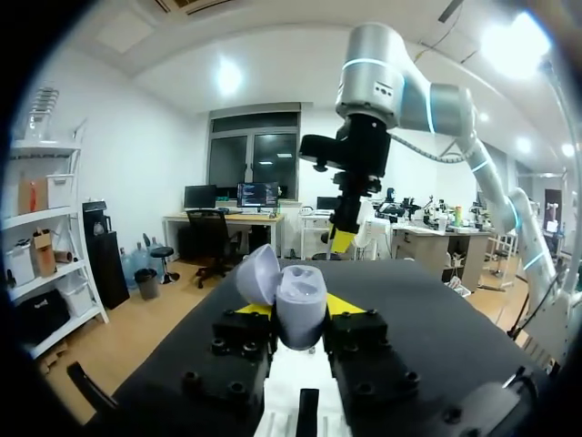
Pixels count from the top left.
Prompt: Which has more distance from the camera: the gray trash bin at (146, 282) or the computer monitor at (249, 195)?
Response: the computer monitor

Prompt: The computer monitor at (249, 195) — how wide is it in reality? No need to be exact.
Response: 324 mm

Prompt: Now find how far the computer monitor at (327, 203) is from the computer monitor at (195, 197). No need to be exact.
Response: 1955 mm

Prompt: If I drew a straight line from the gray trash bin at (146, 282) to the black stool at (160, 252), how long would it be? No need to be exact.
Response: 476 mm

